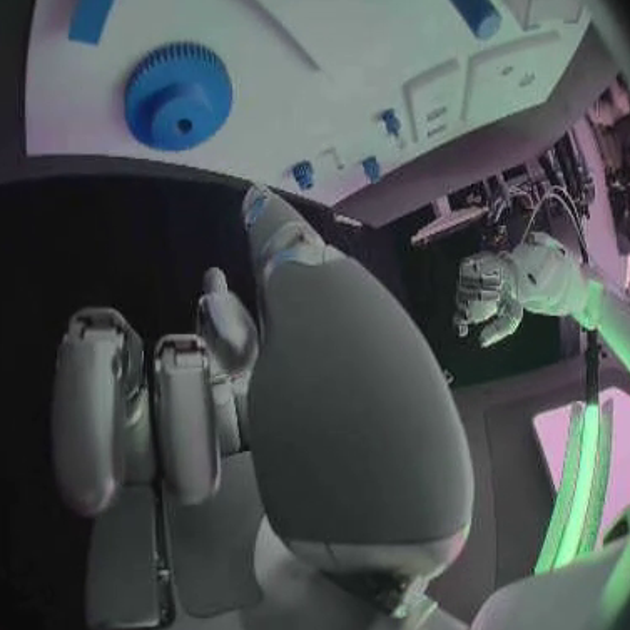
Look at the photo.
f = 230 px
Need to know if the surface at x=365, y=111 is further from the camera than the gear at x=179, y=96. yes
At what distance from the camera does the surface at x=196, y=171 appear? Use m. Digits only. 0.155
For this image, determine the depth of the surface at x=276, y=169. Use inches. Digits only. 8.2
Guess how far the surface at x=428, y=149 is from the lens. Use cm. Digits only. 27.5
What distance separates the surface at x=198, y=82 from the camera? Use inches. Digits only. 3.0
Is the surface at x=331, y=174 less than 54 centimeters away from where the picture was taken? yes
